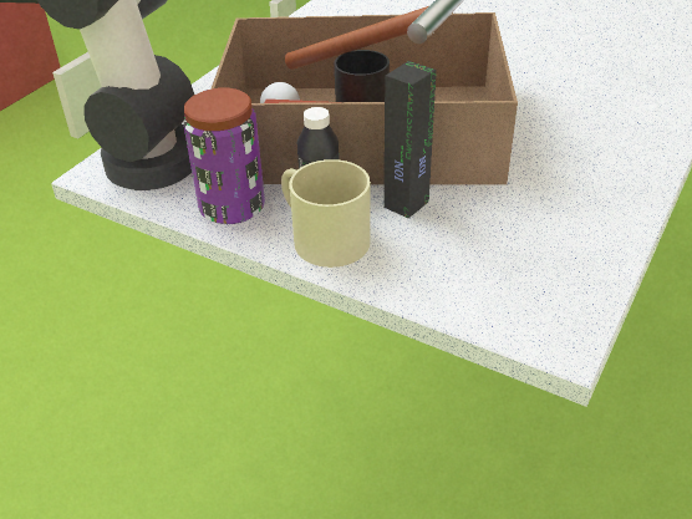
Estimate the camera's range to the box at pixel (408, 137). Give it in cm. Approx. 90.1 centimeters.
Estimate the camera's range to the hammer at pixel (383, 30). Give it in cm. Approx. 102.4 centimeters.
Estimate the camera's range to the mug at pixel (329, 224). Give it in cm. Approx. 86.9 centimeters.
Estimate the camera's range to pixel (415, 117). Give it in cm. Approx. 88.6 centimeters.
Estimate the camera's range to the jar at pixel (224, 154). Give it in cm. Approx. 90.2 centimeters.
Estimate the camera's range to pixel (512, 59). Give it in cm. Approx. 128.9 centimeters.
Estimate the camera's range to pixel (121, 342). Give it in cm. Approx. 201.3 centimeters.
